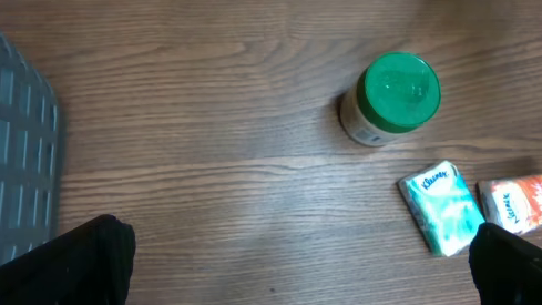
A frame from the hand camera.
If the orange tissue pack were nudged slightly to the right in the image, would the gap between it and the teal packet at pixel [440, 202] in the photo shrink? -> no
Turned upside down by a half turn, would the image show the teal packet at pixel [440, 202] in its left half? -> yes
